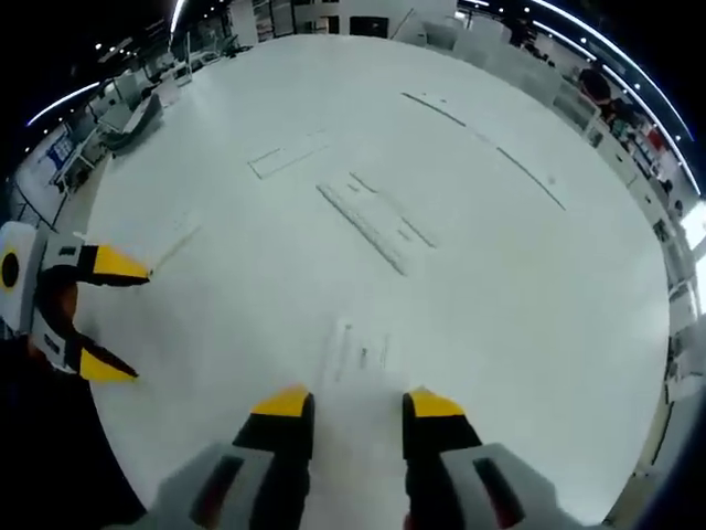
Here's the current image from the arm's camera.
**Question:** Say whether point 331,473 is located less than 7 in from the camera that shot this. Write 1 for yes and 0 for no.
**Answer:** 1

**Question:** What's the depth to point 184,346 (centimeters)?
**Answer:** 12.8 cm

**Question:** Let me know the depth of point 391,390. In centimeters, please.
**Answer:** 12.1 cm

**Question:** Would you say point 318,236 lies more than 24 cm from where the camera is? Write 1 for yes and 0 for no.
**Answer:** 0

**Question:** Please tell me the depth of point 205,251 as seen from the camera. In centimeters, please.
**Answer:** 15.7 cm

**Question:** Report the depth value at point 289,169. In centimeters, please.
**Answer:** 19.0 cm

